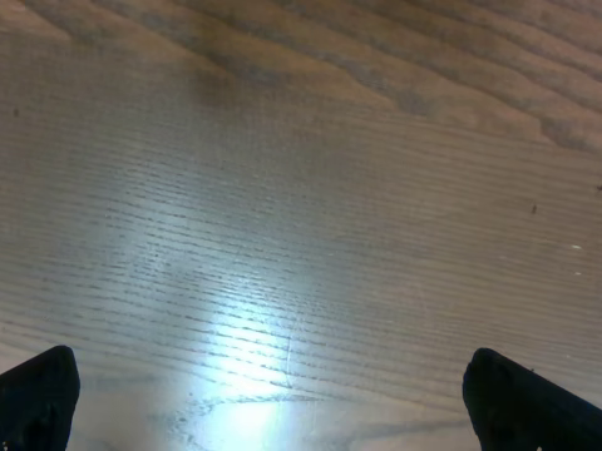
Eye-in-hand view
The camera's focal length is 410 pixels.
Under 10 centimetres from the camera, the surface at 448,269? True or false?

False.

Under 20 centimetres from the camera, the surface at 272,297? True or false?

False.

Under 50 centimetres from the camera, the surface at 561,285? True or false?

True.

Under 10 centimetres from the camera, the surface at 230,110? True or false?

False.

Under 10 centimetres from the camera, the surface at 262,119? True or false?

False.

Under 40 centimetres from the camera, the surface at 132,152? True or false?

True.

